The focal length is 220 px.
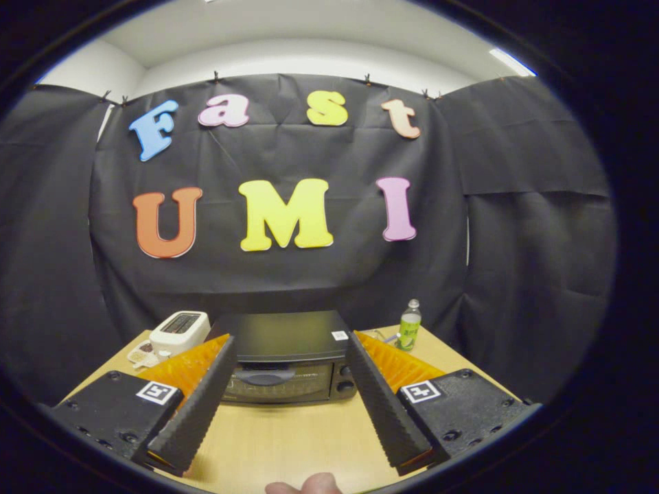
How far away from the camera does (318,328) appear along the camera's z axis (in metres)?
0.47

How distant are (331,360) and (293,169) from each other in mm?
778

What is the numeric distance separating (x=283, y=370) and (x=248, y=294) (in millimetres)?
473

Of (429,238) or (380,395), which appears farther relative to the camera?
(429,238)

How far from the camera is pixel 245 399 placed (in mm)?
364

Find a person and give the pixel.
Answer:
(309, 486)

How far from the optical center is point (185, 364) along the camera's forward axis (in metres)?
0.08

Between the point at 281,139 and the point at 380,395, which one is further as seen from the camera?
the point at 281,139

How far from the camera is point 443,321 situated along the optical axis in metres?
1.03

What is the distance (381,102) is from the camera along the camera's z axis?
3.038ft

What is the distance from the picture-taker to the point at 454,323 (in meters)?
1.04

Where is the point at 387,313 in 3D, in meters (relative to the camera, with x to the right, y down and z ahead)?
(0.262, 0.324, 0.923)

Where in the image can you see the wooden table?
(286, 438)

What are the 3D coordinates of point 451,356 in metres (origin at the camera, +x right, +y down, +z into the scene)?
(0.408, 0.383, 0.558)

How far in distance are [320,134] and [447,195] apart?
0.68 metres

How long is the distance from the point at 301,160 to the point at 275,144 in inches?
5.39

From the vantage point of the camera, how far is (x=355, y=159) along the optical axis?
35.44 inches

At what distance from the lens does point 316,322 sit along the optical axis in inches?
20.01
